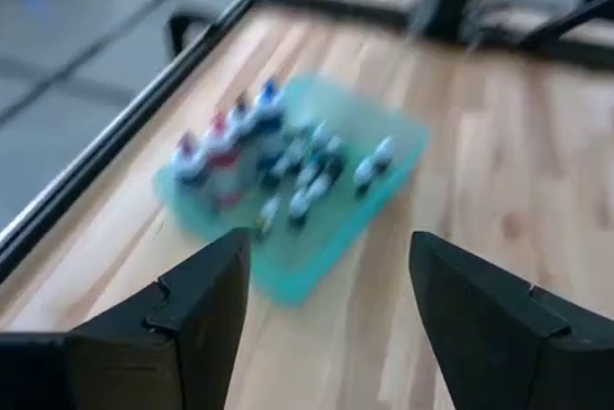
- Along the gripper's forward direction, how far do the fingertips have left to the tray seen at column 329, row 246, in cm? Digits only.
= 29.8
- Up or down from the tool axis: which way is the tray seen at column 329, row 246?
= down
